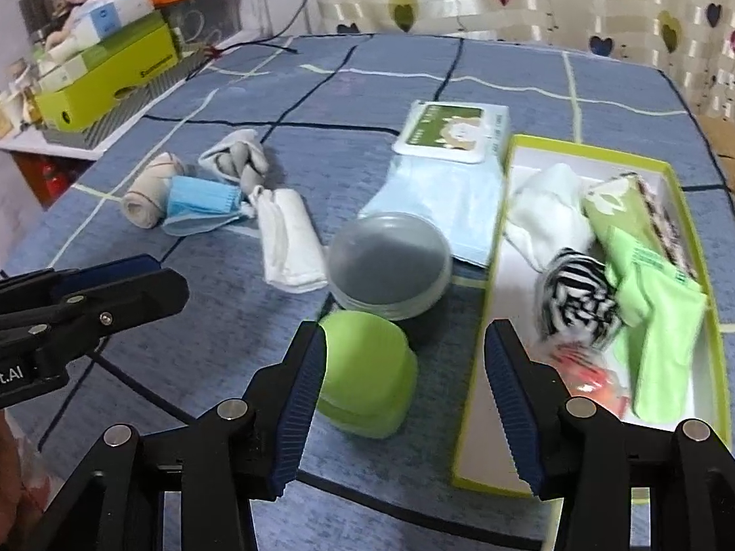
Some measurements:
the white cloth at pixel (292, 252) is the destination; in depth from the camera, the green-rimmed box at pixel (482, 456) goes farther
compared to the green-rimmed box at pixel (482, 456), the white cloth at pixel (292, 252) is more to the left in this shot.
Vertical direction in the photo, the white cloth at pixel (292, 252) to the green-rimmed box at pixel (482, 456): down.
